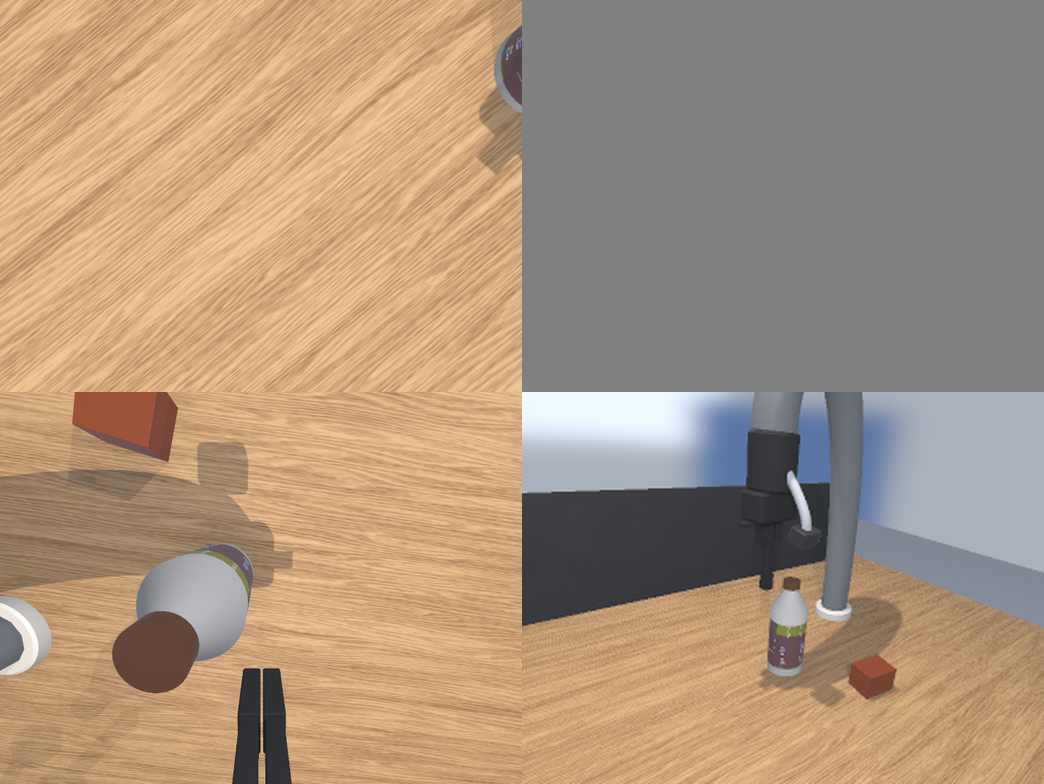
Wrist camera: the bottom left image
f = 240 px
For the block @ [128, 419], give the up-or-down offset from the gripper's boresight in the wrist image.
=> Up 0.149 m
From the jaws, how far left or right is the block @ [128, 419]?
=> Left 0.104 m
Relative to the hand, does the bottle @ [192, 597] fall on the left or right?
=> Left
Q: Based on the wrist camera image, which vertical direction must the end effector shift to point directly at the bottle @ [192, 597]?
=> Up
